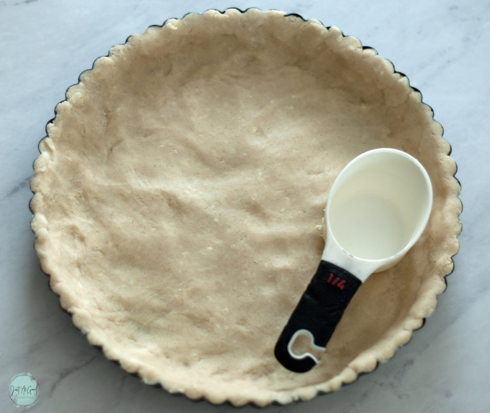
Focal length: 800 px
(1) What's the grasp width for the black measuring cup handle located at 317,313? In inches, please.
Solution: Probably around 0.9 inches.
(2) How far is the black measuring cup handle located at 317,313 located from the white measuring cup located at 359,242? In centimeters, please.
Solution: The distance is about 5.7 centimeters.
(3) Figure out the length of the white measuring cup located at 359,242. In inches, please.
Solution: around 5.5 inches
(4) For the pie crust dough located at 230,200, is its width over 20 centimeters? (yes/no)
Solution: yes
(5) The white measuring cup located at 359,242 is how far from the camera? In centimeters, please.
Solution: Somewhere near 46.8 centimeters.
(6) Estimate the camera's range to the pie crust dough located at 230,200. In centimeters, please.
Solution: Around 48.1 centimeters.
